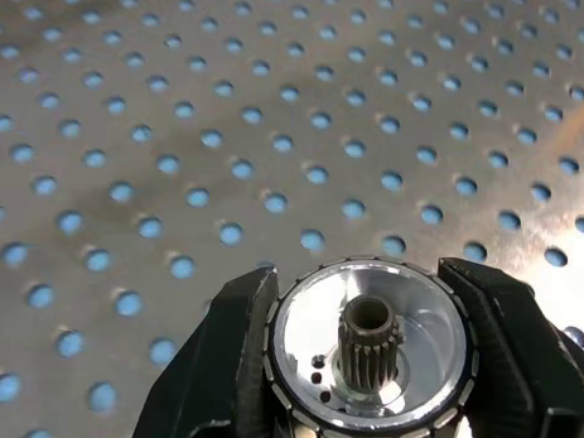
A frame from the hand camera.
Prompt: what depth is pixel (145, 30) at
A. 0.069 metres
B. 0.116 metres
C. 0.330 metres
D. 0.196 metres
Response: D.

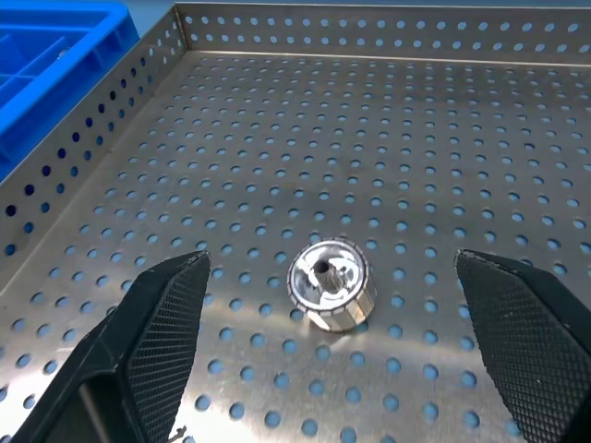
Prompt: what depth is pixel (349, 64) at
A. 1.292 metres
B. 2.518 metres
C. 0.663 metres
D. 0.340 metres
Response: D.

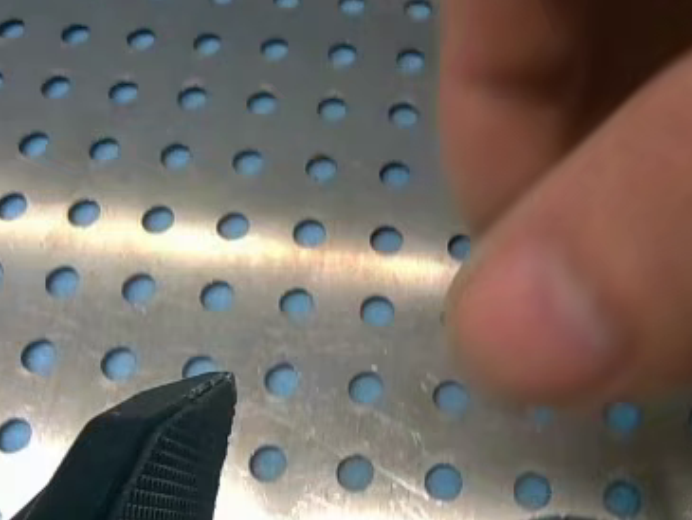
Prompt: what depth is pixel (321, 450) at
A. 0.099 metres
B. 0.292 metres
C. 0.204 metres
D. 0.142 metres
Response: D.

